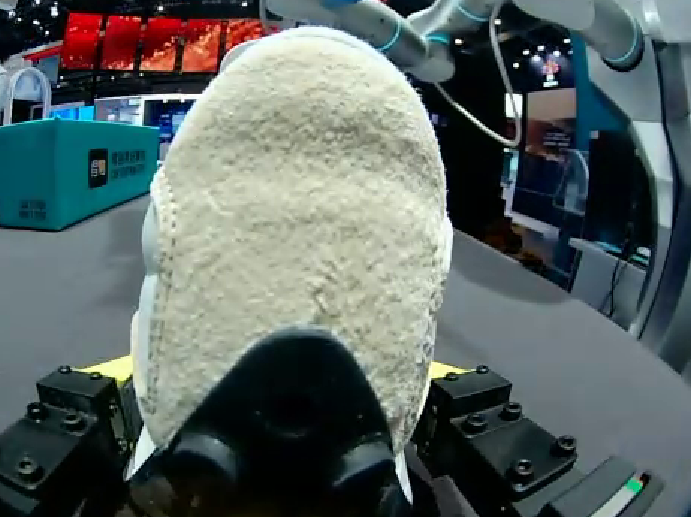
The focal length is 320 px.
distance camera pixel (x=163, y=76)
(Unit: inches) 192.7 in
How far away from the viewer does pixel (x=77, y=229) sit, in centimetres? 28.3 cm
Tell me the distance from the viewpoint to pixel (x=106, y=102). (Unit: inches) 178.5 in
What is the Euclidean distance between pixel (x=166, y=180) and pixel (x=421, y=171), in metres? 0.063 m
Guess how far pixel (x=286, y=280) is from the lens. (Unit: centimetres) 6.5 cm
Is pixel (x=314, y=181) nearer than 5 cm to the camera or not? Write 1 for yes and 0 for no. 0
